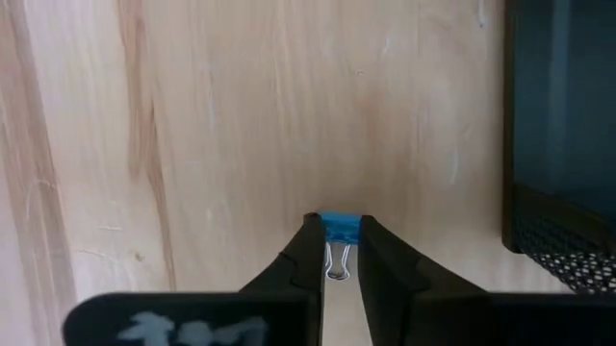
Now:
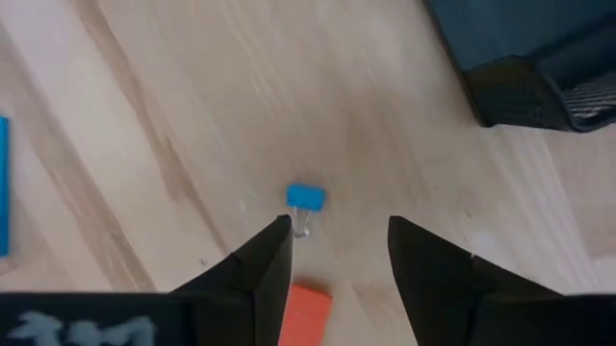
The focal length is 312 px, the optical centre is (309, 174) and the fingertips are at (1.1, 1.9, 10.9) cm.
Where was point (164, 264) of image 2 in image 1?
[90, 237]
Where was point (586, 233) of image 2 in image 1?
out of view
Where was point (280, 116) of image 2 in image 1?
[293, 132]
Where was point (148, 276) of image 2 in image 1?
[67, 245]
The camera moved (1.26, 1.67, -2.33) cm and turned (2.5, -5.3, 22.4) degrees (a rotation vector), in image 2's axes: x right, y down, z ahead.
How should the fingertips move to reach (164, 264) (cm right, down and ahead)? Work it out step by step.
Same point in image 1: (90, 237)
Lens distortion: small
Without the rotation = (90, 237) rotated by (-2.5, 5.3, -22.4) degrees = (168, 318)
Parallax in y = 318 - 264 = 54 px
Pixels from centre = 318 - 174 = 144 px
Depth = (focal length * move down - pixels from centre * move ahead) / parallax = (312 * 1.67 - 144 * (-2.33)) / 54 = (521.04 - (-335.52)) / 54 = 856.56 / 54 = 15.9 cm
Right of the camera = (x - centre x) * depth / focal length = (164 - 309) * 15.9 / 312 = -7.4 cm
Down from the camera = (y - centre y) * depth / focal length = (264 - 174) * 15.9 / 312 = 4.6 cm
From the fingertips = (right, down, depth) - fingertips = (-7.4, 4.6, 15.9) - (1.1, 1.9, 10.9) = (-8.5, 2.7, 5.0) cm
If I closed now, would that point be between the fingertips? no
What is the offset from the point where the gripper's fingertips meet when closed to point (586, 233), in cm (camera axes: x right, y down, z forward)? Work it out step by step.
Same point in image 1: out of view, so can't triangulate
Estimated depth ≈ 11.9 cm
Right of the camera = (x - centre x) * depth / focal length = (586 - 309) * 11.9 / 312 = 10.6 cm
Down from the camera = (y - centre y) * depth / focal length = (233 - 174) * 11.9 / 312 = 2.3 cm
From the fingertips = (right, down, depth) - fingertips = (10.6, 2.3, 11.9) - (1.1, 1.9, 10.9) = (9.5, 0.4, 1.0) cm
If I closed now, would that point be between the fingertips? no
